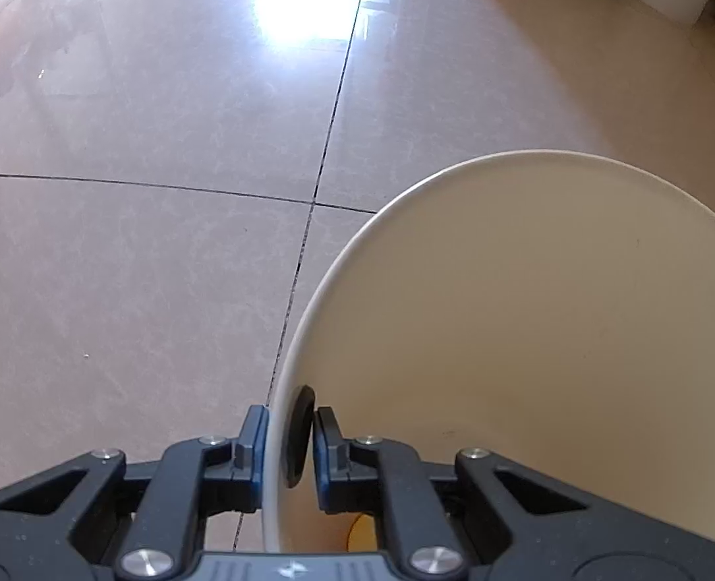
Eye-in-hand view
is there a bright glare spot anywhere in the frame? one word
Yes
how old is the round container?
can't tell from a photo
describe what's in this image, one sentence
A dark two-fingered gripper is closed around the rim of a white or cream round bucket standing on a shiny tiled floor.
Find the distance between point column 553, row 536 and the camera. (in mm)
65 mm
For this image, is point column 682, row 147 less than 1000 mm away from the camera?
yes
